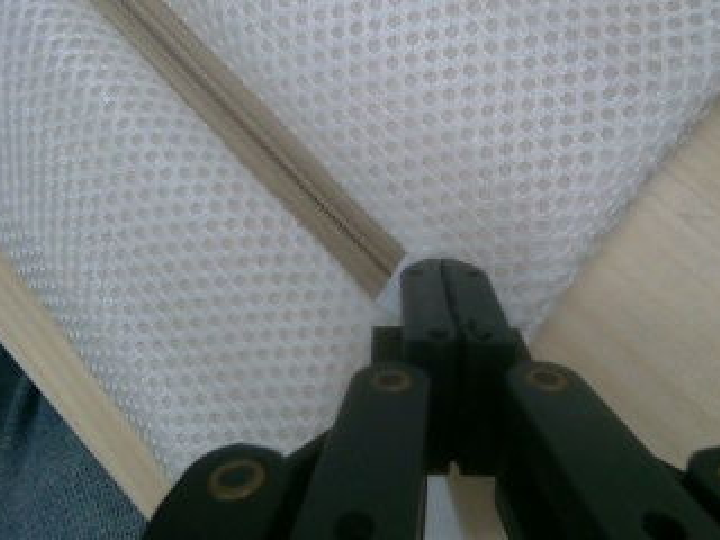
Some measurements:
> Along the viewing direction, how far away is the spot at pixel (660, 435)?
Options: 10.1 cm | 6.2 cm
10.1 cm
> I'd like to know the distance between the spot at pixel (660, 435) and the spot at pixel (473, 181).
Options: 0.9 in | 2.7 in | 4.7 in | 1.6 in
2.7 in
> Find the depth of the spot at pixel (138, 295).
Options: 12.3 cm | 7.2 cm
12.3 cm
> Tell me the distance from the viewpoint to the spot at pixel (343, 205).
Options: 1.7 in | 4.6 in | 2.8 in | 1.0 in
4.6 in
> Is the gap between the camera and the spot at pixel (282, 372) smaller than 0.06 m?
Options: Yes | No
No
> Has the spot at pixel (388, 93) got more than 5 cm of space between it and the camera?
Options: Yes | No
Yes
